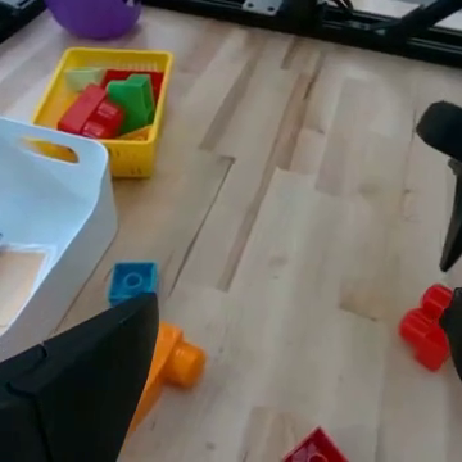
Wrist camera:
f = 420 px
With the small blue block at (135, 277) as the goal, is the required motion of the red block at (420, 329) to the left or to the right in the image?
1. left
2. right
1
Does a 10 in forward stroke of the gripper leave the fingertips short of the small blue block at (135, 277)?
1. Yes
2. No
2
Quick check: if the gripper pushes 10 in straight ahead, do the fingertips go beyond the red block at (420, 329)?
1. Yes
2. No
1
